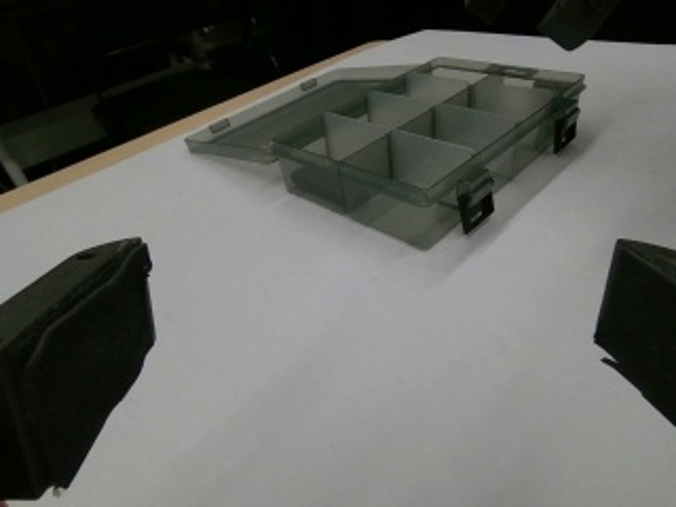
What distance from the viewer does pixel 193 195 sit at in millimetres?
351

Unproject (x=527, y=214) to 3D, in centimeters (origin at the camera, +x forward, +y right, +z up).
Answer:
(27.7, 11.5, 2.4)

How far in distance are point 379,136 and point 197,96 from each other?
116.1 centimetres

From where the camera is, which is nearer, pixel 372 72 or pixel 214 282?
pixel 214 282

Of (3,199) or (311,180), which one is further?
(3,199)

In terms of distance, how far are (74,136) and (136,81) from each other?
270 millimetres

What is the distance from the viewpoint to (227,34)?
1.595m

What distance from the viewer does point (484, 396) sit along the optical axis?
18.3cm

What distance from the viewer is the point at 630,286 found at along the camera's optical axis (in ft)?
0.255

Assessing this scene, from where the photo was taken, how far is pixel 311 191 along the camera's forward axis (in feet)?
1.040

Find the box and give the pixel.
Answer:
[423, 136]

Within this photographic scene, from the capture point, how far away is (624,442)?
0.528ft

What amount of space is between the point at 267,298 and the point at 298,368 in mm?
53

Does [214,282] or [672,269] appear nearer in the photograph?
[672,269]

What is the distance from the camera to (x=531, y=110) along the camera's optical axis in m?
0.322

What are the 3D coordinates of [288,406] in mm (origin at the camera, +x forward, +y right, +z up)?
(191, -21, -64)

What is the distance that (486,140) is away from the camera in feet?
0.996

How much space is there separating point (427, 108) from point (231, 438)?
0.252 metres
